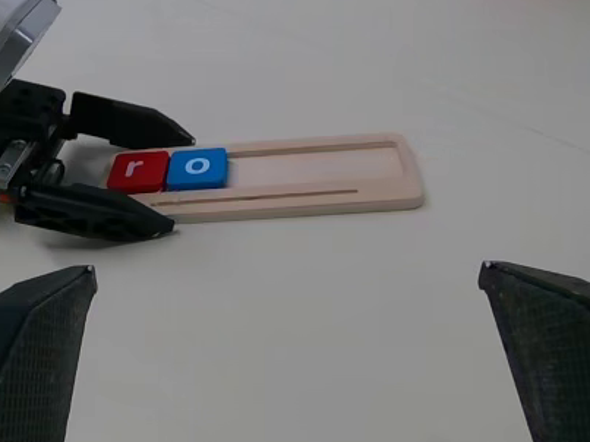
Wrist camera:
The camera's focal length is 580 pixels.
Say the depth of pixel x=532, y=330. 92 millimetres
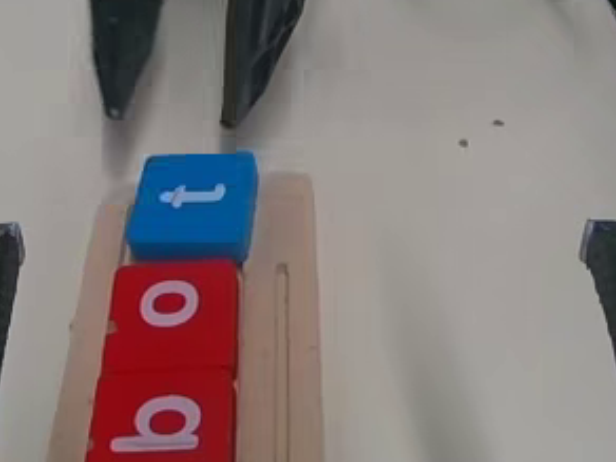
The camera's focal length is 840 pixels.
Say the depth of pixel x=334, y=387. 199 millimetres
